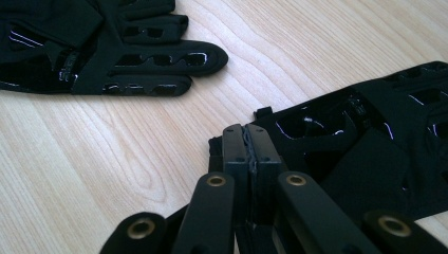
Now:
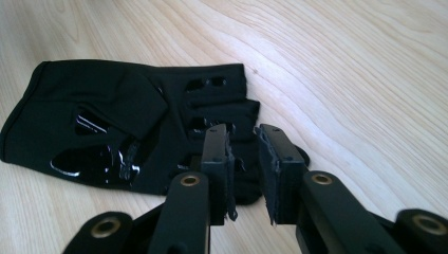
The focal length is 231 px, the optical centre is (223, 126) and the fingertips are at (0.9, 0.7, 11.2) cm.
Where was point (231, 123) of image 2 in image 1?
[162, 30]
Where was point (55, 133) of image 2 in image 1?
out of view
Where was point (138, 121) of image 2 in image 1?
[76, 34]
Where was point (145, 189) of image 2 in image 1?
[86, 91]
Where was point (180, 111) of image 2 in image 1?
[115, 22]
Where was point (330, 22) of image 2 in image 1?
out of view
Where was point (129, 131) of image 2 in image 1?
[67, 43]
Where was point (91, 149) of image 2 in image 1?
[29, 62]
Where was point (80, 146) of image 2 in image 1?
[17, 59]
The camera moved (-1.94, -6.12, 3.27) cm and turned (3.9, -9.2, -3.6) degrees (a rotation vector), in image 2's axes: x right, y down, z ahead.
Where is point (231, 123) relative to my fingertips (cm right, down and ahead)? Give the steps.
Same point in image 1: (162, 30)
Lens distortion: small
Corrected for the turn = (162, 30) rotated by (-3.9, 9.2, 3.6) degrees = (207, 48)
Disparity in y = 48 − 123 = -75 px
Pixels from centre = 48 − 126 = -78 px
Depth = (focal length × move down − pixels from centre × move ahead) ÷ disparity = (231 × (-6.12) − (-78) × 3.27) ÷ (-75) = (-1413.72 − (-255.06)) ÷ (-75) = -1158.66 ÷ (-75) = 15.4 cm
Right of the camera = (x − centre x) × depth ÷ focal length = (231 − 223) × 15.4 ÷ 231 = 0.5 cm
Down from the camera = (y − centre y) × depth ÷ focal length = (123 − 126) × 15.4 ÷ 231 = -0.2 cm
From the fingertips = (right, down, depth) − fingertips = (0.5, -0.2, 15.4) − (0.9, 0.7, 11.2) = (-0.4, -0.9, 4.2) cm
Between the fingers? no
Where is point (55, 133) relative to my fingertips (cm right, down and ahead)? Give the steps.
Same point in image 1: out of view, so can't triangulate
Estimated depth ≈ 16.7 cm
Right of the camera ≈ -12.3 cm
Down from the camera ≈ 0.5 cm
From the fingertips = (right, down, depth) − fingertips = (-12.3, 0.5, 16.7) − (0.9, 0.7, 11.2) = (-13.2, -0.2, 5.5) cm
Between the fingers? no
